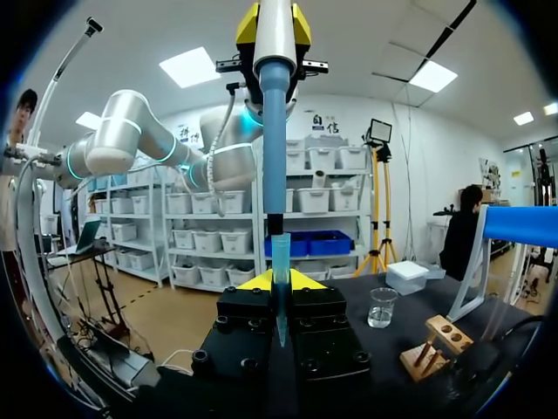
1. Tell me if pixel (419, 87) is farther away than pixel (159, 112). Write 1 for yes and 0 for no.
0
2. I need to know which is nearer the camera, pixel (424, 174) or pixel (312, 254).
Pixel (312, 254)
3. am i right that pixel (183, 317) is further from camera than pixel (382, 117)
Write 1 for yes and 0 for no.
0
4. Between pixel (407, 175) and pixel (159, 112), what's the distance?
Around 398 cm
